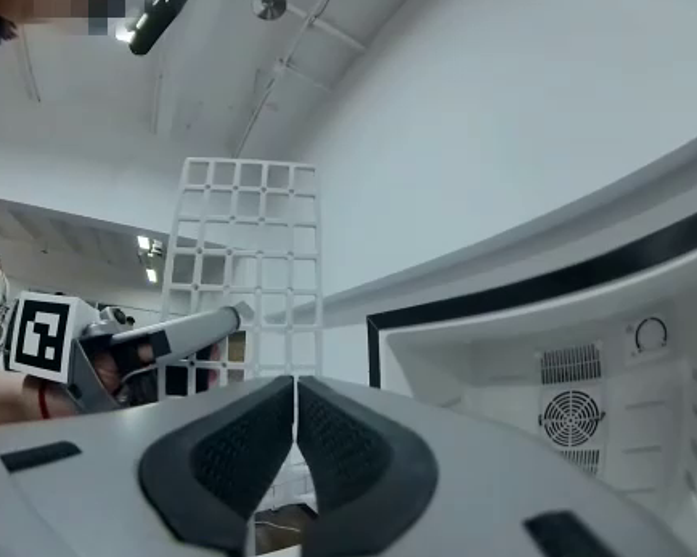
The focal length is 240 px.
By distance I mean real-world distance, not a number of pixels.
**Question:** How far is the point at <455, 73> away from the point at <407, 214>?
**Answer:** approximately 0.66 m

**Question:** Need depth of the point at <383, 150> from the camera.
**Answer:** approximately 1.15 m

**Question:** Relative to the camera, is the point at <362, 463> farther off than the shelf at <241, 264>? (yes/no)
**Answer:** no

